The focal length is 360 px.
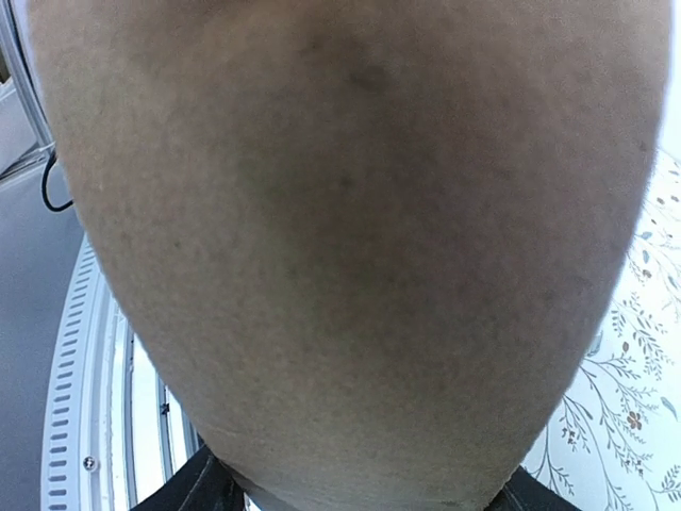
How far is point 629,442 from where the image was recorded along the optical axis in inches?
6.53

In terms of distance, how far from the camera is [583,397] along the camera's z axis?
0.196 meters

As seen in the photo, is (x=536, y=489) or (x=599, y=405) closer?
(x=536, y=489)

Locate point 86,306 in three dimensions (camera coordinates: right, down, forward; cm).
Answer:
(-23.7, 4.9, 27.8)

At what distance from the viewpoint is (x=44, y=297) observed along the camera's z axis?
0.292 meters

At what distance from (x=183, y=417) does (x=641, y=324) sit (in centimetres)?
35.9

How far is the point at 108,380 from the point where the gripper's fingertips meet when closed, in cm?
22.6

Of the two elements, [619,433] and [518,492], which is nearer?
[518,492]

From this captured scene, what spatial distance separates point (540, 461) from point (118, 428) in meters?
0.275

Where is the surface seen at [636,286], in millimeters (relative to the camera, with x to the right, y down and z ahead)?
(270, 31, 256)

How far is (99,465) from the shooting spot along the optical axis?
0.176m

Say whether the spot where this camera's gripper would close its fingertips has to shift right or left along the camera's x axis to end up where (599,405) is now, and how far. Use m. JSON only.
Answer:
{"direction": "right", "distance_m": 0.175}

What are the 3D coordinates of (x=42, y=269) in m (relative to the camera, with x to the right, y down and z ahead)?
(-0.348, 0.019, 0.322)

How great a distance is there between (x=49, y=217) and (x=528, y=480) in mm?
575

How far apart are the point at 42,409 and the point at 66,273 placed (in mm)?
163

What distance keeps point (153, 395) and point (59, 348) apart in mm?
121

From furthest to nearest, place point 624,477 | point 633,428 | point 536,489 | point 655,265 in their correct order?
point 655,265
point 633,428
point 624,477
point 536,489

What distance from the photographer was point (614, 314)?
0.240 metres

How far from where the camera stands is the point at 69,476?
0.167 meters

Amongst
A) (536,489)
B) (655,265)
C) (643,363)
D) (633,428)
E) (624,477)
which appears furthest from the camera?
(655,265)

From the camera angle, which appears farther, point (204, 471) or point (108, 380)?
point (108, 380)

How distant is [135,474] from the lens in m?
0.176

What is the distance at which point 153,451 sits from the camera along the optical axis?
18.9cm

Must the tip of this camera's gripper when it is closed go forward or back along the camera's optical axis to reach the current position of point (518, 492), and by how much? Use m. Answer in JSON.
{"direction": "back", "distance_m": 0.035}

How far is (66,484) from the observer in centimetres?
16.3

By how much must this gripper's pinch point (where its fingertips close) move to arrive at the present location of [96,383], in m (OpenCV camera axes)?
(-0.189, 0.047, 0.129)
